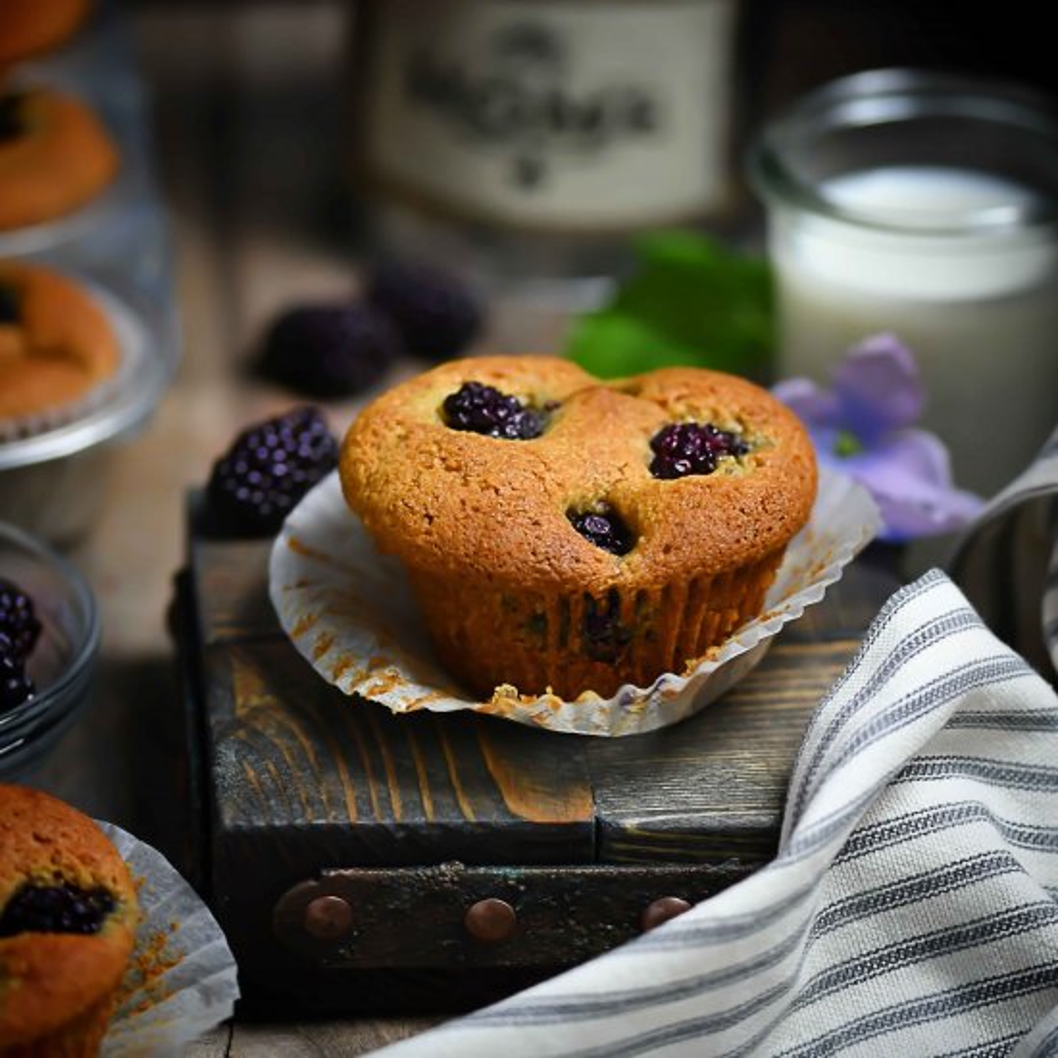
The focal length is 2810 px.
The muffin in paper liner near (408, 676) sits 43.2 centimetres from the camera.
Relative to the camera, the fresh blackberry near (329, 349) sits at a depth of 59.5 centimetres.
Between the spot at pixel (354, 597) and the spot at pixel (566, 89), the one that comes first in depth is the spot at pixel (354, 597).
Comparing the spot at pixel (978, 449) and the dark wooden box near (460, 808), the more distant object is the spot at pixel (978, 449).
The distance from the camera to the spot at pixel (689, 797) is 41.7 centimetres.
